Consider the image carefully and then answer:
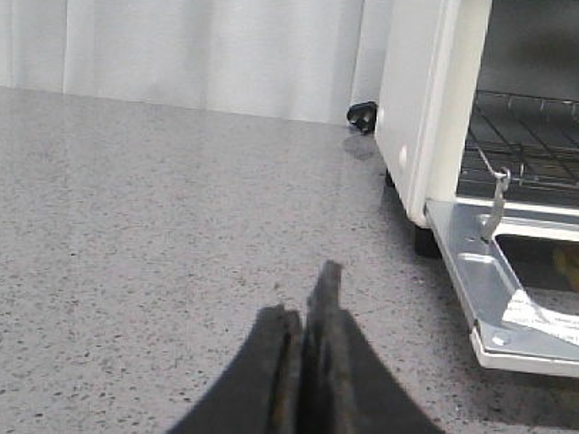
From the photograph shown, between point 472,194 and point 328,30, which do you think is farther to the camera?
point 328,30

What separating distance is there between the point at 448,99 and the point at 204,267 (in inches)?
6.50

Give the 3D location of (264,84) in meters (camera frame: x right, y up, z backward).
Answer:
(-0.027, 0.144, -0.760)

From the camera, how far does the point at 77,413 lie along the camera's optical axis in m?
0.264

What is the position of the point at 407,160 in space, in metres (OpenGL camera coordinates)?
(0.074, 0.035, -0.434)

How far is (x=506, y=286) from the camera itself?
0.317m

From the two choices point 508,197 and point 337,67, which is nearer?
point 508,197

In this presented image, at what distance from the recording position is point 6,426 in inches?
10.00

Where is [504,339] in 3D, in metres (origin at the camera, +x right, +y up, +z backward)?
(0.084, -0.048, -0.274)

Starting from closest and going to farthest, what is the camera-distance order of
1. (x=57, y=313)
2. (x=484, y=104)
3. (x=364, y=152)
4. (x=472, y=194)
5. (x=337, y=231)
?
1. (x=57, y=313)
2. (x=472, y=194)
3. (x=337, y=231)
4. (x=484, y=104)
5. (x=364, y=152)

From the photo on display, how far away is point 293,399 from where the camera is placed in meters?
0.101

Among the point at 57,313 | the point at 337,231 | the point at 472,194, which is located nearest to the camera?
the point at 57,313

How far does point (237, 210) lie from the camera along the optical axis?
1.589 ft

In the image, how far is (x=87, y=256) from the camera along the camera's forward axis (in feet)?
1.285

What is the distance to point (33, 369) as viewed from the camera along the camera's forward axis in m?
0.288

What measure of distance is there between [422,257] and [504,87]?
232 mm

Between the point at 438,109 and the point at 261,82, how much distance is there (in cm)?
39.6

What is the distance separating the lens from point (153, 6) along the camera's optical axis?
729 millimetres

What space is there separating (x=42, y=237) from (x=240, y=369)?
0.340m

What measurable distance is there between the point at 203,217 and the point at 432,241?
150 millimetres

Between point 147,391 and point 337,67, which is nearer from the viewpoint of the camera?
point 147,391

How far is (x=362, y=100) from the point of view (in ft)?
2.505

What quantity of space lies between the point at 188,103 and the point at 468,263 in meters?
0.494
